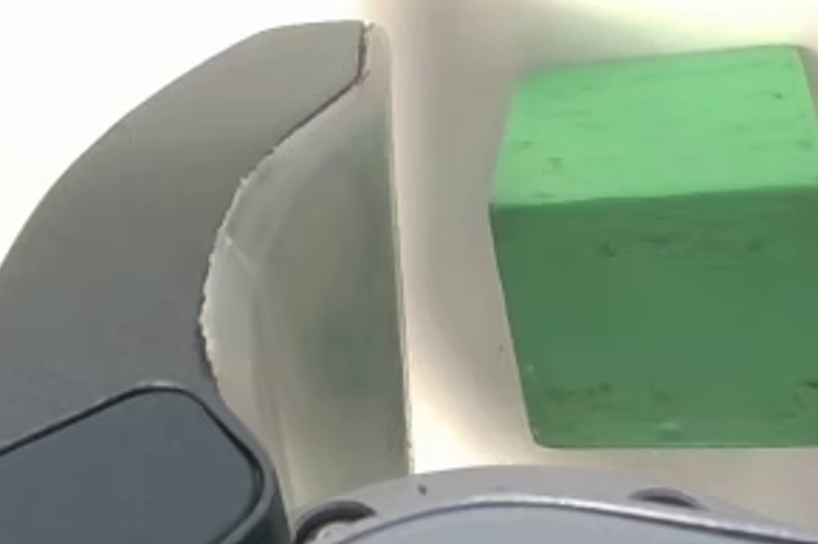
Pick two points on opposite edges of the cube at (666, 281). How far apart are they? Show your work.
Physical size ≈ 5.4 cm
Endpoints: (653, 58), (676, 446)
Apparent size = √((676 − 653)² + (446 − 58)²) = 389 px
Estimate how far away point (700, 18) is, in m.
0.159
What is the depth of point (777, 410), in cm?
13.5
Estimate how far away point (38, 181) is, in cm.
20.1
